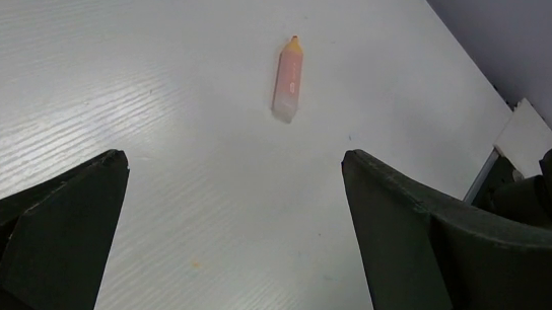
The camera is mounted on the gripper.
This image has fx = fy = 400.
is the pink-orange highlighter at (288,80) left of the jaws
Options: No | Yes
No
